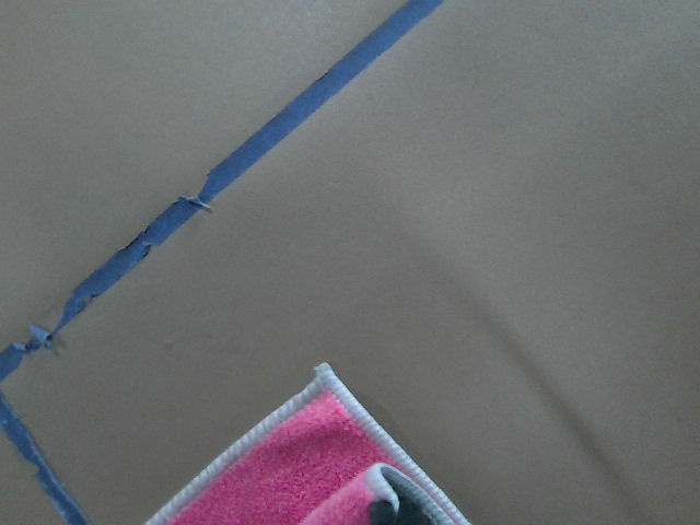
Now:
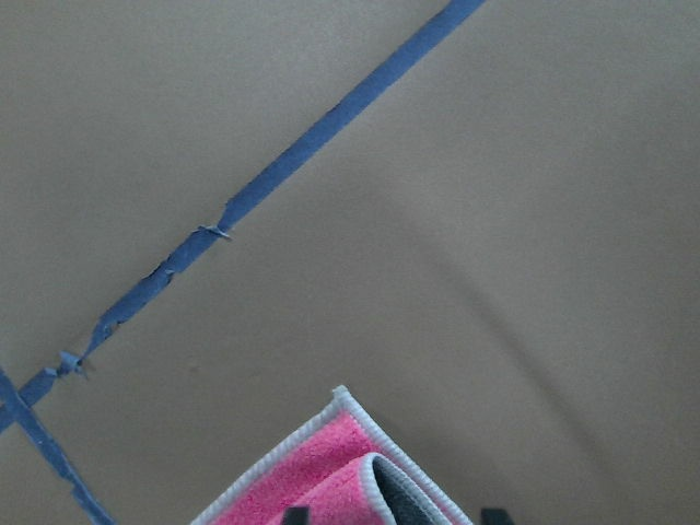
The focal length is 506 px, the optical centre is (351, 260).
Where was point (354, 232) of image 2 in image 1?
[340, 204]
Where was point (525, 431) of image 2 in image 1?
[515, 415]
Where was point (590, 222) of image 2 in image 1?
[584, 197]
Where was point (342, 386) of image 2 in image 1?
[326, 364]
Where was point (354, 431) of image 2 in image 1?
[337, 411]
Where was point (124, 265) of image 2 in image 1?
[100, 236]
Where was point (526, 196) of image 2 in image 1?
[519, 169]
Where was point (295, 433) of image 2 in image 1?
[275, 413]
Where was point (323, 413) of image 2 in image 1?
[304, 393]
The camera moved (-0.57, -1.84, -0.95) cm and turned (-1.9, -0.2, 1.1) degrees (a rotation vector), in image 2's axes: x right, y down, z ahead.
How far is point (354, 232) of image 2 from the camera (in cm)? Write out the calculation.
Match in image 1: (340, 204)
Lens distortion: small
With the camera's turn undone = (340, 204) rotated by (1.9, 0.2, -1.1) degrees = (340, 187)
Disparity in y = 187 - 232 = -45 px
Pixels from centre = 187 - 260 = -73 px
Depth = (focal length * move down - pixels from centre * move ahead) / disparity = (506 * (-1.84) - (-73) * (-0.95)) / (-45) = (-931.04 - 69.35) / (-45) = -1000.39 / (-45) = 22.2 cm
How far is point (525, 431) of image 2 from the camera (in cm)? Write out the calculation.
Match in image 1: (515, 415)
Lens distortion: small
With the camera's turn undone = (515, 415) rotated by (1.9, 0.2, -1.1) degrees = (518, 394)
Disparity in y = 394 - 431 = -37 px
Pixels from centre = 394 - 260 = 134 px
Depth = (focal length * move down - pixels from centre * move ahead) / disparity = (506 * (-1.84) - 134 * (-0.95)) / (-37) = (-931.04 - (-127.3)) / (-37) = -803.74 / (-37) = 21.7 cm
